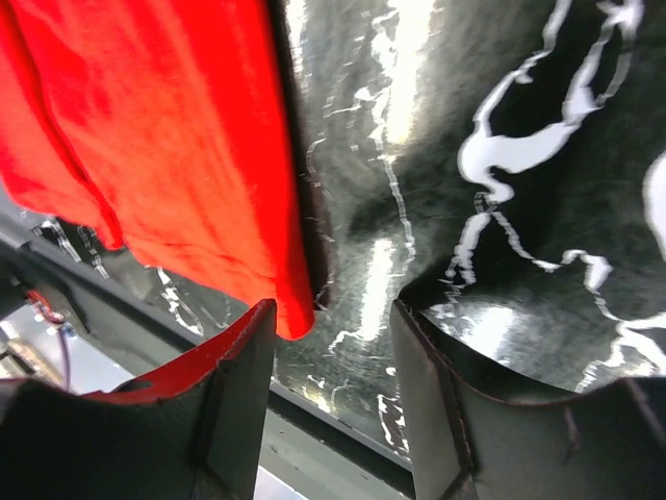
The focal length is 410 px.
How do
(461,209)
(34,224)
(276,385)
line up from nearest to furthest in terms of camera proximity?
1. (461,209)
2. (276,385)
3. (34,224)

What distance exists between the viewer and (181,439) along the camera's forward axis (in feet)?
0.20

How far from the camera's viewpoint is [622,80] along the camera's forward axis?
0.257ft

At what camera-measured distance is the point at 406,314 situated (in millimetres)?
128

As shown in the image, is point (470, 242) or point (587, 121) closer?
point (587, 121)

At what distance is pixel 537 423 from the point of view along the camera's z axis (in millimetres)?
47

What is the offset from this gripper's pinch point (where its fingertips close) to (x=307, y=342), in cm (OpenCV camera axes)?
(-1.3, 2.4, 5.1)

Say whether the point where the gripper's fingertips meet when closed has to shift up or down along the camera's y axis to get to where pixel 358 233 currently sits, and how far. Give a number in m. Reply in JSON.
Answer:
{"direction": "up", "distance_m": 0.026}

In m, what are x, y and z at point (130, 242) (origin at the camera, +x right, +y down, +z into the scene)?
(-0.111, -0.007, 0.218)

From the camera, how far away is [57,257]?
34.7 cm

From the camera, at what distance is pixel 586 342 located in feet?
0.38

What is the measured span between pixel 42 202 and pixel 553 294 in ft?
0.94

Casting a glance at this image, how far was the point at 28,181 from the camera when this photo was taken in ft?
0.81

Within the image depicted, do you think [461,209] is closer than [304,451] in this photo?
Yes

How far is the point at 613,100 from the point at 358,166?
0.213ft

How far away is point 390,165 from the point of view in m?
0.12

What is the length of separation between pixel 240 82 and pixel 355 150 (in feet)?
0.13

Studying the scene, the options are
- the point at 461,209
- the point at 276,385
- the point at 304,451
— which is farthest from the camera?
the point at 304,451

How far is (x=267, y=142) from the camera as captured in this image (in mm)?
128

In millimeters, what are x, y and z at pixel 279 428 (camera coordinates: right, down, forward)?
(-41, 123, 288)

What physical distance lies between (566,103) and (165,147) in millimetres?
140

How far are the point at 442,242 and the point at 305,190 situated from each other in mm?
50

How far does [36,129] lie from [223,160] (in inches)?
4.97

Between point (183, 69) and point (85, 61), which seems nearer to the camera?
point (183, 69)

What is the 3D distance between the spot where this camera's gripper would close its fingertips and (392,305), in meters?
0.02

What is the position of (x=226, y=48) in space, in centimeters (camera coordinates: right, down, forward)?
(-3.2, -5.9, 11.6)

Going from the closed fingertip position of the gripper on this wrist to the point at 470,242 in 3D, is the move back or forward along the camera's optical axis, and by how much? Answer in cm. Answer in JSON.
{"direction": "back", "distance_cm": 3.1}
